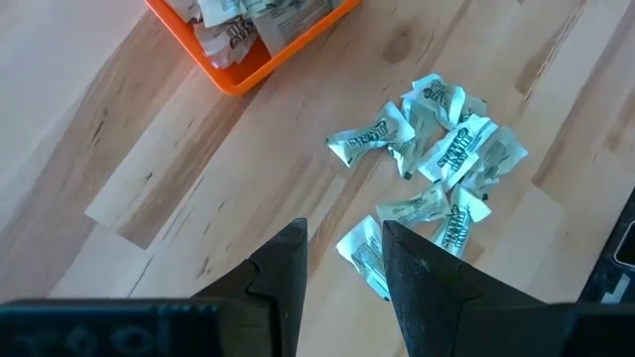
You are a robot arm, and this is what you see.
Prompt: With a barrier placed midway between the stray packet at pixel (351, 143) and the sweetener packet at pixel (450, 158), which side of it in the image, right or left, would the arm reach to grab the stray packet at pixel (351, 143)?
Response: Left

Prompt: Which side of the sweetener packet at pixel (450, 158) would I tap, left or right as seen in the image, to move it closer to the stray packet at pixel (351, 143)?
Response: Right

Prompt: Suppose the picture is drawn on a screen starting at its bottom row. Which shows up first, the pale green-white packet at pixel (470, 211) or the stray packet at pixel (351, 143)?
Response: The pale green-white packet

Prompt: If objects were handed over in order from the top of the image to the bottom, which of the pale green-white packet at pixel (470, 211) or the stray packet at pixel (351, 143) would be handed over first?
Response: The stray packet

